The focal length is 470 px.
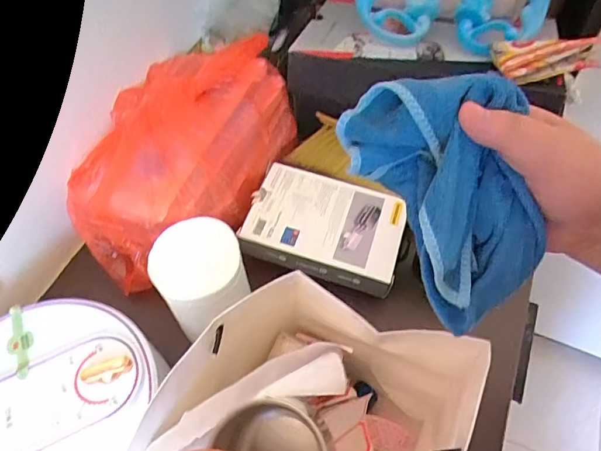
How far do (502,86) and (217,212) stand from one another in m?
0.334

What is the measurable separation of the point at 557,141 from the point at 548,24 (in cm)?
47.5

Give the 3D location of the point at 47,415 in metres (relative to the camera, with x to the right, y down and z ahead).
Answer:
(-0.201, 0.151, 0.371)

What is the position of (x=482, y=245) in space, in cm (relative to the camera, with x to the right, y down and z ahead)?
(10.0, 1.1, 25.5)

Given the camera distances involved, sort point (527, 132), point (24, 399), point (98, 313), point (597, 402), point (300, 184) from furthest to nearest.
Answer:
point (597, 402) → point (300, 184) → point (98, 313) → point (24, 399) → point (527, 132)

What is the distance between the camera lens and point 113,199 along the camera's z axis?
1.581ft

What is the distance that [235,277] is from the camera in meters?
0.418

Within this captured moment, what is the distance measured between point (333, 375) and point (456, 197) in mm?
154

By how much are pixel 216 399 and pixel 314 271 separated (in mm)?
225

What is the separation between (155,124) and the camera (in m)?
0.494

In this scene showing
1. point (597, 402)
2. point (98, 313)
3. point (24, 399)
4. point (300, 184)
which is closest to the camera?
point (24, 399)

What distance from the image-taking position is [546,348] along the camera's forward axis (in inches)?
46.10

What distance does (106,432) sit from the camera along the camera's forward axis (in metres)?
0.365

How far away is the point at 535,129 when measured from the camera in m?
0.225

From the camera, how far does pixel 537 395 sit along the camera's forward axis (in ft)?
3.886

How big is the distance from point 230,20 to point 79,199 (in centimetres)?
31.2

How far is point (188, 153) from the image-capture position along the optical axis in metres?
0.494

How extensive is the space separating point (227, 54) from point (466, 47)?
0.286 meters

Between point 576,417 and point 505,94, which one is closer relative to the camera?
point 505,94

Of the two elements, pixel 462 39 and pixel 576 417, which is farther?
pixel 576 417

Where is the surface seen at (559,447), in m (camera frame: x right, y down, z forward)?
(0.647, 0.553, 1.164)

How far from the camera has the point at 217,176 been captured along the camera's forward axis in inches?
19.73

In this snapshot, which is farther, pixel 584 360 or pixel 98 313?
pixel 584 360
